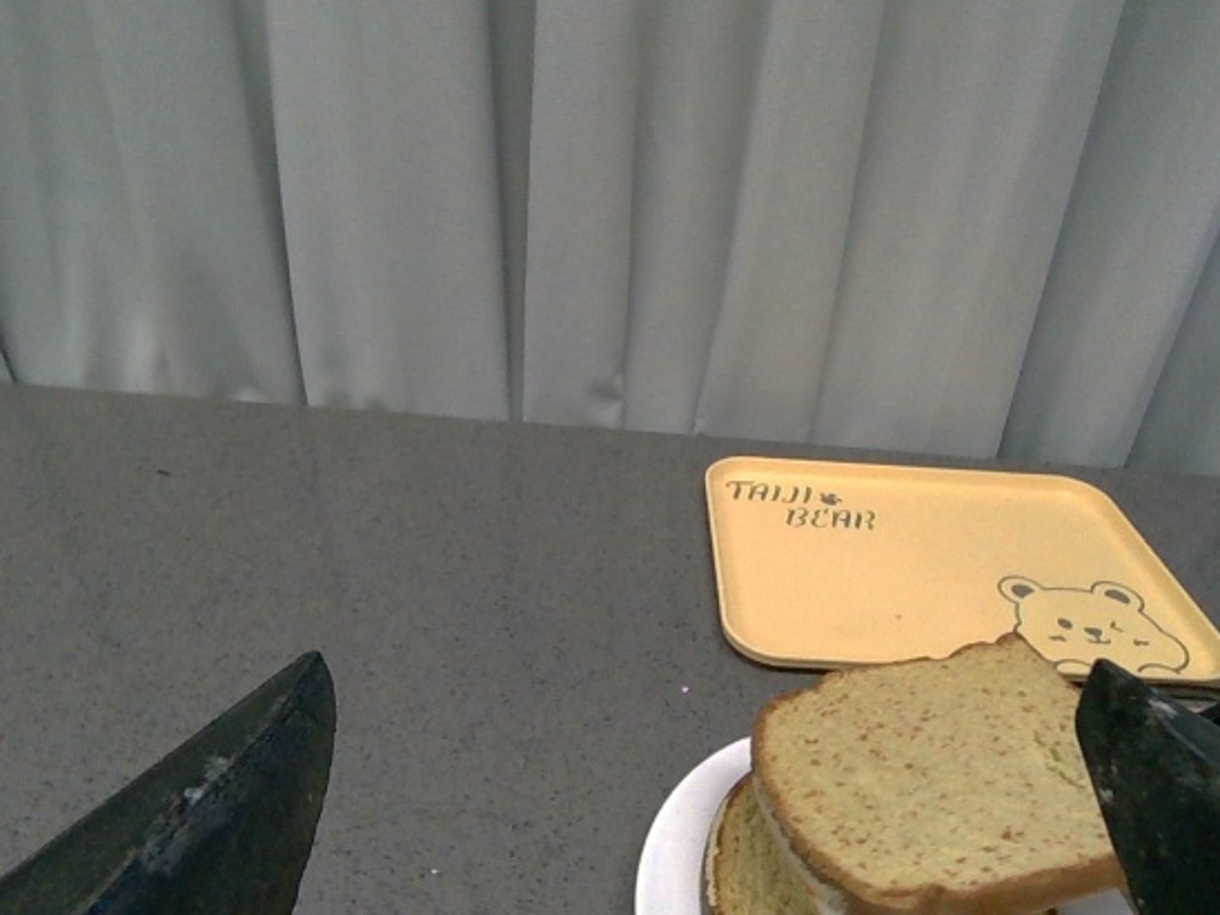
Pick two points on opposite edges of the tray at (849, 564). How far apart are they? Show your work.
True span ≈ 31.2 cm
Opposite edges: (716, 559), (1177, 578)
Span in pixels = √((1177 - 716)² + (578 - 559)²) = 461 px
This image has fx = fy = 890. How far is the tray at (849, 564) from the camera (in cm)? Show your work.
Distance from the camera = focal length · true span / span in pixels = 890 · 31.2 / 461 = 60.2 cm
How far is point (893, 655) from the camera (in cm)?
52.8
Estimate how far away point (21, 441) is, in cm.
67.9
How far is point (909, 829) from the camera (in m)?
0.302
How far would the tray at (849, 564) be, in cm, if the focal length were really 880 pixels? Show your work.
Distance from the camera = focal length · true span / span in pixels = 880 · 31.2 / 461 = 59.6 cm
